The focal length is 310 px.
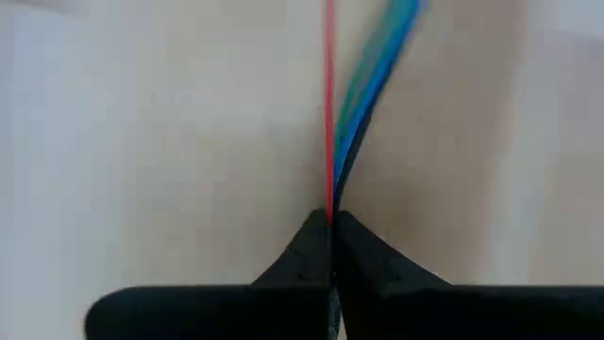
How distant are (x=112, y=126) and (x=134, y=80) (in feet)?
0.067

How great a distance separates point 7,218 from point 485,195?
19.9 centimetres

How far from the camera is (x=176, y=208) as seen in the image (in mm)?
125

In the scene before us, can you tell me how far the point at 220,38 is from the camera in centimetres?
12.5

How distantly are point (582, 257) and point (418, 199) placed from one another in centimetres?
7.8

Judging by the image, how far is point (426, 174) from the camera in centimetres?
12.9

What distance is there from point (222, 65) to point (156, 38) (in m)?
0.029

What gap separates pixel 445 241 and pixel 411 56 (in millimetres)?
80

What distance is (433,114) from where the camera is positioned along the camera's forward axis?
12.9cm

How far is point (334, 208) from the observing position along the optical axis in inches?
4.96

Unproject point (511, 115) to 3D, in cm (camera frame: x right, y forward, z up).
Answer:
(8.9, 13.1, 2.5)

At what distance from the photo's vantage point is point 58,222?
0.123 meters

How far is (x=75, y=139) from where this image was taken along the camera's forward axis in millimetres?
123

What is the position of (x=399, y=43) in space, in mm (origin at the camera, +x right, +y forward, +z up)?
(40, 127, 54)

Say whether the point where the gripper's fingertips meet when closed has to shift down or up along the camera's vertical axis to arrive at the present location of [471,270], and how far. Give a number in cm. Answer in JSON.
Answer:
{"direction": "down", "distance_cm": 2.3}

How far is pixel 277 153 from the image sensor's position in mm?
127

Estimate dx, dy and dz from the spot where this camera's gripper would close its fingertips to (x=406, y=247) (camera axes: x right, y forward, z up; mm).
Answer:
(33, 20, -13)

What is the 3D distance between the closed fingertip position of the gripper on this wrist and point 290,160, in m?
0.034

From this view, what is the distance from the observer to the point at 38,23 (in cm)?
12.2

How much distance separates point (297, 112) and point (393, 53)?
0.047 metres

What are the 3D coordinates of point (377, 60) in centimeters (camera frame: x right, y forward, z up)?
(3.0, 12.6, 4.6)

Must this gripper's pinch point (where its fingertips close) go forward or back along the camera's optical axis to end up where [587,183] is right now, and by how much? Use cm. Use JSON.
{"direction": "forward", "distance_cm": 2.3}
